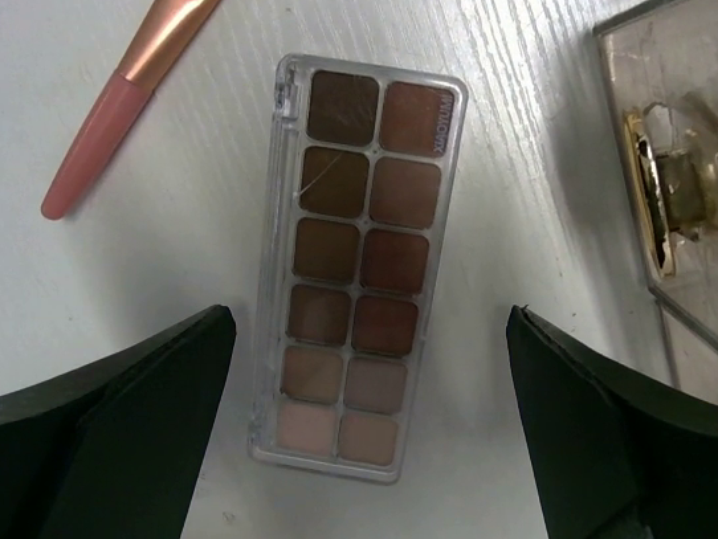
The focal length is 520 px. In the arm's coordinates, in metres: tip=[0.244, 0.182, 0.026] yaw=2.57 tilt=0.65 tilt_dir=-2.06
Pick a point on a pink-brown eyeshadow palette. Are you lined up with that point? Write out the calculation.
Pink-brown eyeshadow palette: at (366, 134)
Where the gripper would land, going straight down: (372, 306)
Offset right in the image ≈ -0.002 m
Offset up in the image ≈ 0.052 m
Image right, in the arm's axes = (cos(yaw), sin(yaw)) = (cos(2.57), sin(2.57)) = (-0.841, 0.541)
Image up, in the arm's axes = (-sin(yaw), cos(yaw)) = (-0.541, -0.841)
Move = offset right × image right + offset up × image up = -0.002 × (-0.841, 0.541) + 0.052 × (-0.541, -0.841) = (-0.026, -0.045) m
New position = tip + move = (0.244, 0.182) + (-0.026, -0.045) = (0.218, 0.137) m
Length of the move = √((-0.026)² + (-0.045)²) = 0.052 m
Lined up (within 0.02 m)? 0.052 ≥ 0.02, so no
